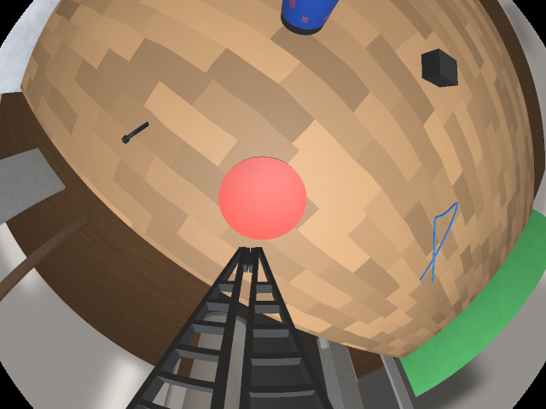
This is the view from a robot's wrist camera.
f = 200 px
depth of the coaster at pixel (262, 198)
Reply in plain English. The estimated depth of the coaster at pixel (262, 198) from the camera is 8.6 inches.
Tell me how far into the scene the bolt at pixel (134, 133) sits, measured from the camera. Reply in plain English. The estimated depth of the bolt at pixel (134, 133) from the camera is 7.1 inches.
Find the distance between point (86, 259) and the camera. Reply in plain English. Point (86, 259) has a depth from the camera of 56.5 inches.
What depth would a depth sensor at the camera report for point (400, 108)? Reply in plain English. The distance between the lens and point (400, 108) is 7.2 inches.
